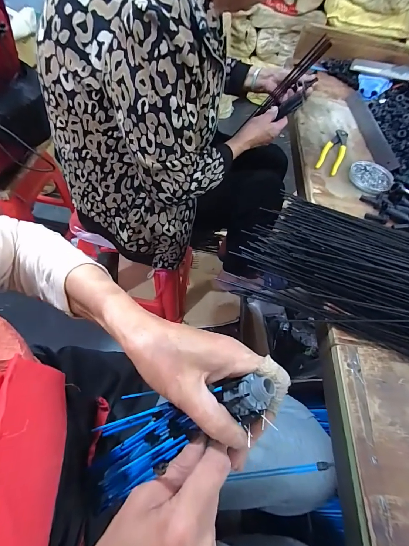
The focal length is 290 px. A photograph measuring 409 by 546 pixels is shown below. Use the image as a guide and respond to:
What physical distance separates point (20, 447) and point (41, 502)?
4.6 cm

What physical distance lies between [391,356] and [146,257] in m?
0.588

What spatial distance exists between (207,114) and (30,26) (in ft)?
3.282

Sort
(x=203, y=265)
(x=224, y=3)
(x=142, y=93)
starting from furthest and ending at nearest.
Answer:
1. (x=203, y=265)
2. (x=224, y=3)
3. (x=142, y=93)

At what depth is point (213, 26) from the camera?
0.470 m

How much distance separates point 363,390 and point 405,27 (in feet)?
6.243

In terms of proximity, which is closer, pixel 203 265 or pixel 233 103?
pixel 203 265

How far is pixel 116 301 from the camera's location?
252mm

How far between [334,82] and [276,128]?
1.056 ft

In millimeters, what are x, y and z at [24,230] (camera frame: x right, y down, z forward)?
(-213, -50, 344)

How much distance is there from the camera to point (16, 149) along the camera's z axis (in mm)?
700

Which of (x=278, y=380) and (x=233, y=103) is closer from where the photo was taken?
(x=278, y=380)

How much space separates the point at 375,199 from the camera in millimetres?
552

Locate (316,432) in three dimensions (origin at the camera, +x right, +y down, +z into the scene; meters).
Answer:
(0.158, 0.225, 0.408)

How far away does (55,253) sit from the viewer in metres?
0.316

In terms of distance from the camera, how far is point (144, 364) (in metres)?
0.219

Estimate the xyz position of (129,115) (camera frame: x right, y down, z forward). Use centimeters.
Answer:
(-11.8, -25.0, 46.1)

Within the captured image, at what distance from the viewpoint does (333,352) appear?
39.7 cm

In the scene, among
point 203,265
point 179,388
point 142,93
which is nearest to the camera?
point 179,388

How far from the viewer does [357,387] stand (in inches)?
14.38

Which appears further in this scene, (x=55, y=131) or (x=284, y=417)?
(x=55, y=131)

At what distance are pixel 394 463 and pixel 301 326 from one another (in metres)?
0.679

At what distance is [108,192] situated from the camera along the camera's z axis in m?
0.635
